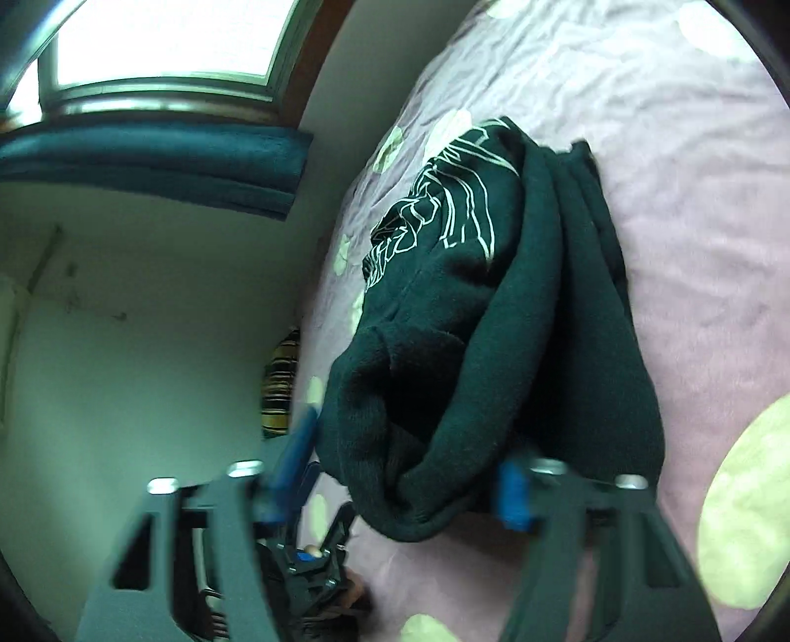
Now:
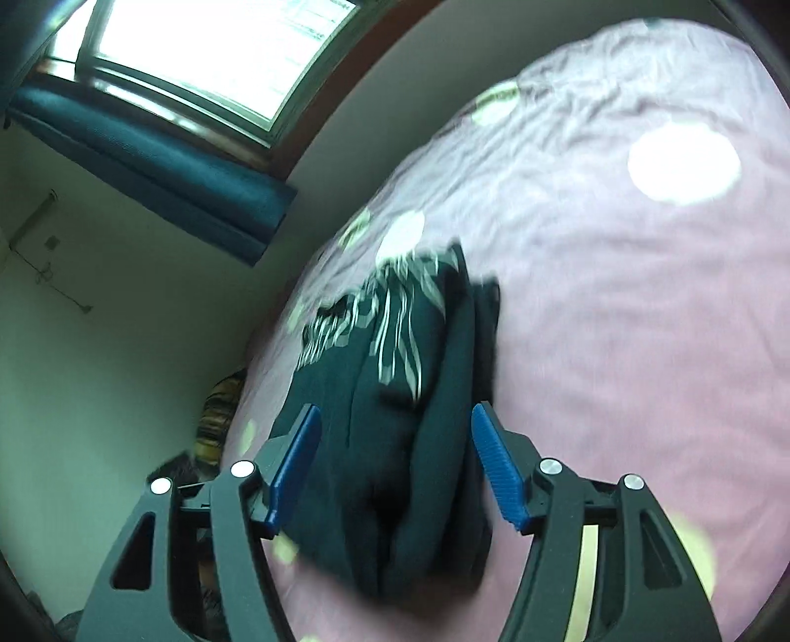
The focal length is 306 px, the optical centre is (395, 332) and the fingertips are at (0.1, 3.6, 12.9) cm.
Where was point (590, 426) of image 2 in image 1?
[749, 288]
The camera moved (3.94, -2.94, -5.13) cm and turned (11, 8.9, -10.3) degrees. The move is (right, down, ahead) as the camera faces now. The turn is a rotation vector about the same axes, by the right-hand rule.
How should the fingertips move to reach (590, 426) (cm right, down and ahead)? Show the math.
Same point in image 1: (749, 288)
Lens distortion: too large to triangulate
Depth ~ 13.8 cm
Right of the camera ~ 10.7 cm
Down from the camera ~ 5.2 cm
Offset = (right, down, depth) - fingertips = (10.7, 5.2, 13.8) - (0.1, 3.6, 12.9) = (10.6, 1.6, 0.9) cm
Is that point where the fingertips would close? no
